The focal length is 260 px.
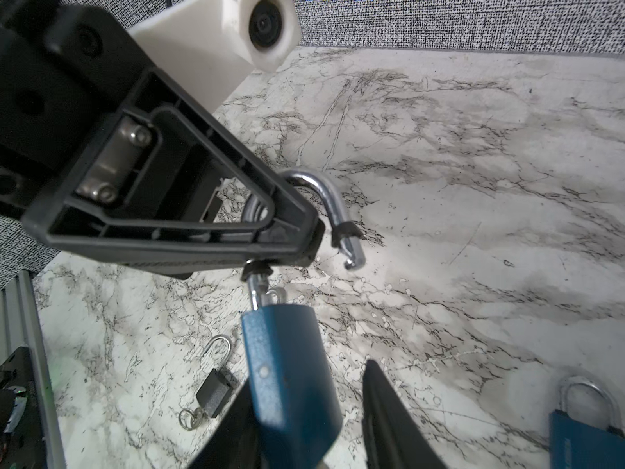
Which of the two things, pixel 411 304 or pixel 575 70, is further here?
pixel 575 70

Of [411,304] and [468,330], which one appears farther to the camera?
[411,304]

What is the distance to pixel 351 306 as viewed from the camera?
0.27 metres

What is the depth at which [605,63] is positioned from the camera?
0.29 metres

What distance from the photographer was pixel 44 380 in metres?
0.37

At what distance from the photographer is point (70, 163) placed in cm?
8.7

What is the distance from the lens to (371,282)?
27.0cm

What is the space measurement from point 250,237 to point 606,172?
336 mm

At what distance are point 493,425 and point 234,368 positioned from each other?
0.759ft

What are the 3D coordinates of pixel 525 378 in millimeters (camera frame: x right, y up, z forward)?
(158, -100, 193)

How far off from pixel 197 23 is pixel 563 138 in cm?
35.0

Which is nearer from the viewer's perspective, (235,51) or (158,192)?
(158,192)

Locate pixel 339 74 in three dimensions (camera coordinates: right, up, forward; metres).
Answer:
(0.050, 0.280, 0.477)

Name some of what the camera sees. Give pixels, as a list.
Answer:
- shackle (325,190)

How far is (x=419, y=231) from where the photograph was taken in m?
0.28

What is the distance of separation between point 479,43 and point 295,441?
533 mm

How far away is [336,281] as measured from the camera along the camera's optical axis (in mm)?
285

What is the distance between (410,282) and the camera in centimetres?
25.6
